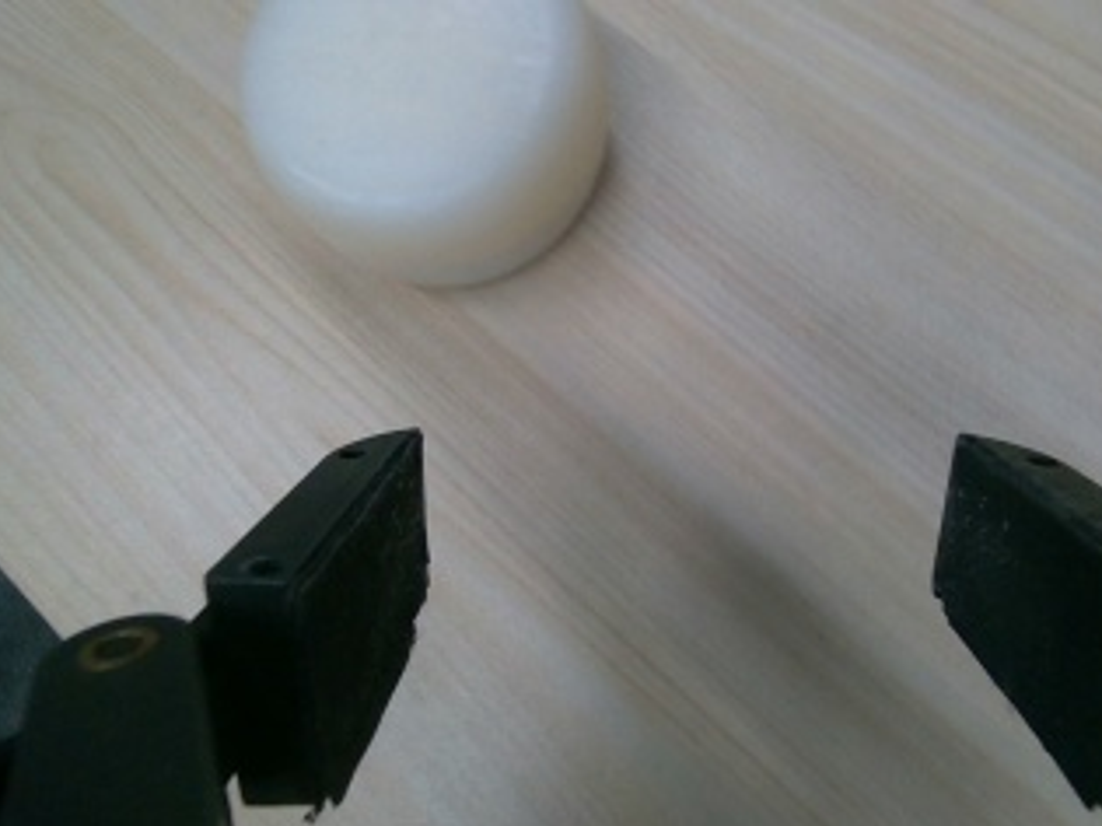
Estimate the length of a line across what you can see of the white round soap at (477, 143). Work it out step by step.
True size ≈ 6.0 cm
Edges: (253, 143), (603, 143)
Size in pixels = 603 - 253 = 350 px
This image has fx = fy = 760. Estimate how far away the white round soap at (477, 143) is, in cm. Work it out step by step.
Distance = focal length × true size / size in pixels = 760 × 6.0 / 350 = 13.0 cm
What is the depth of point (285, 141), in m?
0.13
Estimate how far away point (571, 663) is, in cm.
14.3
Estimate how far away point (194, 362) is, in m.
0.16
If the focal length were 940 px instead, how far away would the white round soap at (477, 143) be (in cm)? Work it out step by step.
Distance = focal length × true size / size in pixels = 940 × 6.0 / 350 = 16.1 cm
